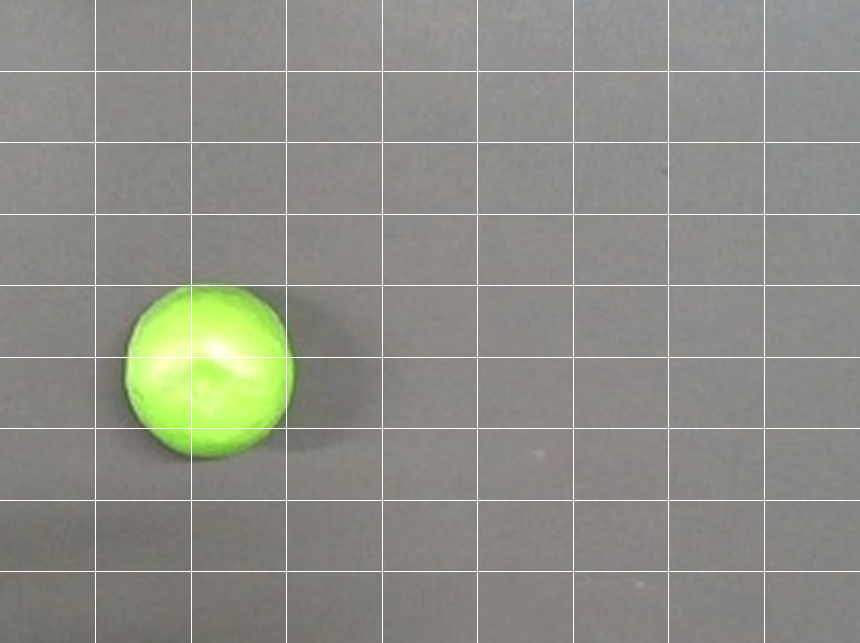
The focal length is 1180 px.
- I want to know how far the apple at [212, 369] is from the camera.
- 20.0 inches
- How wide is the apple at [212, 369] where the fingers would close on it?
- 3.0 inches
